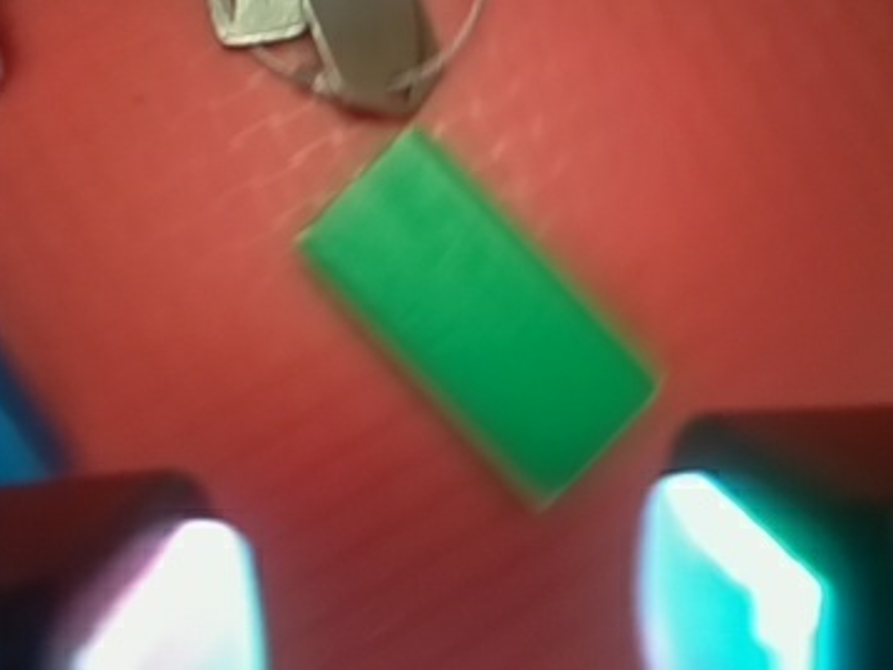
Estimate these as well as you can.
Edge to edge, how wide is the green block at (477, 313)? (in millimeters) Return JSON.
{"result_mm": 31}

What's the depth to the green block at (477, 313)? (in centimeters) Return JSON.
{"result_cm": 14.0}

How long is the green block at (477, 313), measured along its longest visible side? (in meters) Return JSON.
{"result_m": 0.063}

